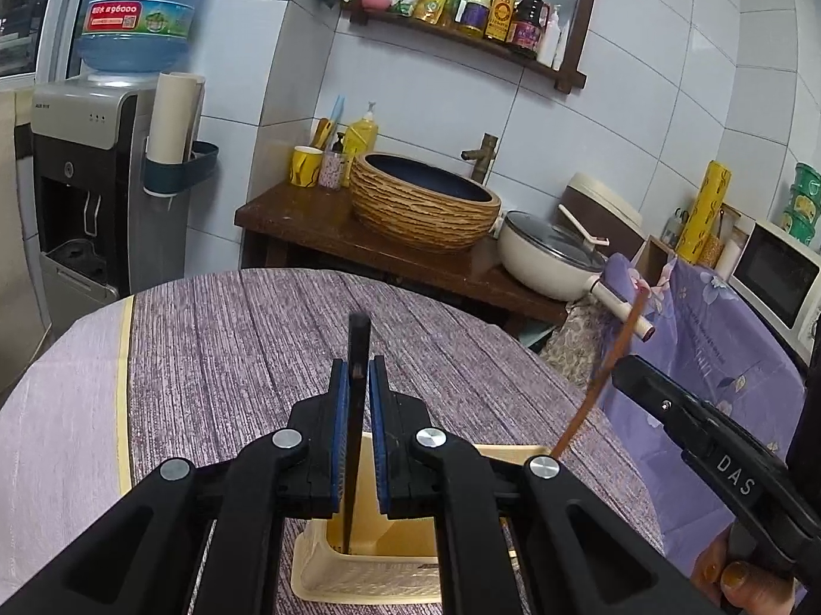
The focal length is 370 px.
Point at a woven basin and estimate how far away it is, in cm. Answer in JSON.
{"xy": [425, 213], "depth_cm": 73.5}
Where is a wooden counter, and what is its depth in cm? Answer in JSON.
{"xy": [357, 238], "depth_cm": 78.9}
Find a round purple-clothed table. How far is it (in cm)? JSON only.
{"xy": [249, 350], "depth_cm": 41.1}
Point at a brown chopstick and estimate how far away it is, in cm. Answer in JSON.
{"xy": [603, 368], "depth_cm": 15.4}
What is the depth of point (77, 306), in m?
0.69
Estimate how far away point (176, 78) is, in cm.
50.5
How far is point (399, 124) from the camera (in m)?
1.05
